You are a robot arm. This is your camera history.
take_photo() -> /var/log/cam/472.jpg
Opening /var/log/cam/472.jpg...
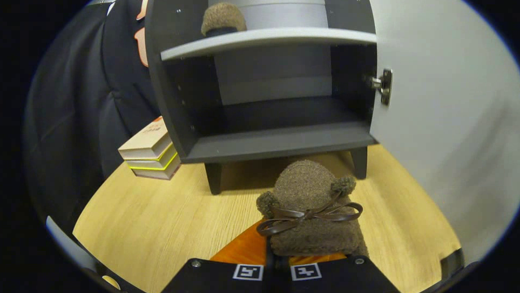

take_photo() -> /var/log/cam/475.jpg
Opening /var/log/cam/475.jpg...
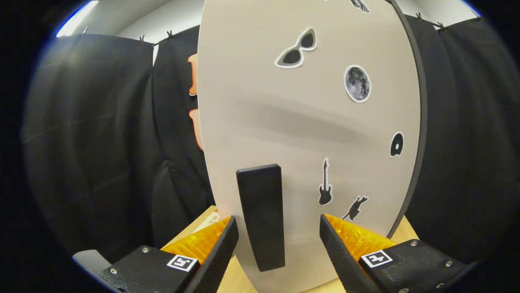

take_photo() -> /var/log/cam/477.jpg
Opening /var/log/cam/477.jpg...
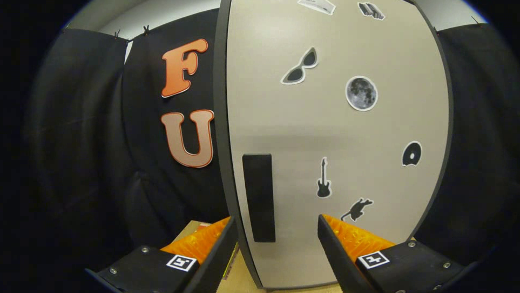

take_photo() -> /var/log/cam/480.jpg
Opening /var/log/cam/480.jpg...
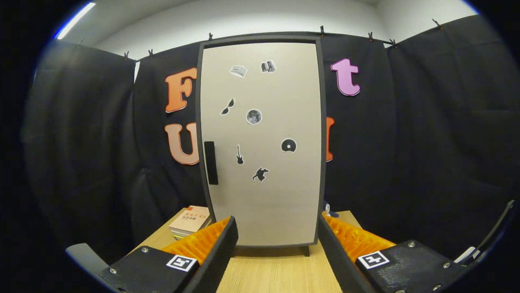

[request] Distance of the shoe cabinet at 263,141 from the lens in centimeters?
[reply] 48
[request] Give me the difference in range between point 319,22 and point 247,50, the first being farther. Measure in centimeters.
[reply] 52
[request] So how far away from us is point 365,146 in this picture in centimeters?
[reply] 100
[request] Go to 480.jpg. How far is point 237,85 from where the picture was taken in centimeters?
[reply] 46
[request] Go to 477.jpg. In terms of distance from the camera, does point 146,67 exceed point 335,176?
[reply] Yes
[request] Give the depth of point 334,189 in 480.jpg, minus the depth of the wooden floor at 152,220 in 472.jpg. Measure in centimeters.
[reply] 77
